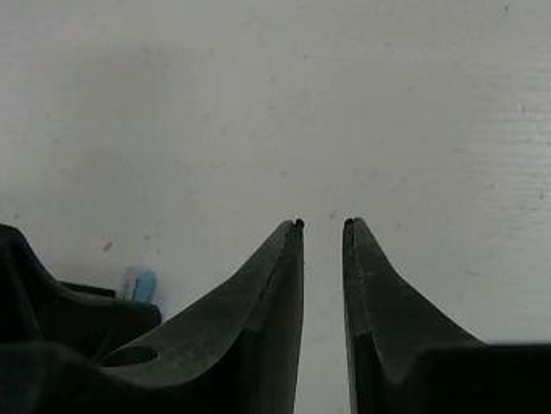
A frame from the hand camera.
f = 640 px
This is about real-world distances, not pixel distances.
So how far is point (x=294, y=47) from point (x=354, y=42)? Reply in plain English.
Point (x=294, y=47) and point (x=354, y=42) are 1.3 in apart.

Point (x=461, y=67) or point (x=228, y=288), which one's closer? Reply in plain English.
Depth-wise, of point (x=228, y=288) and point (x=461, y=67), the nearer is point (x=228, y=288).

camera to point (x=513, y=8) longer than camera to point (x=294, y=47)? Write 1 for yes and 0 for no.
0

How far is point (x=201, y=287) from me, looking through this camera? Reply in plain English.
The range from the camera to point (x=201, y=287) is 13.1 in.

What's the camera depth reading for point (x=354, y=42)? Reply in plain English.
The z-distance from the camera to point (x=354, y=42) is 12.7 in.

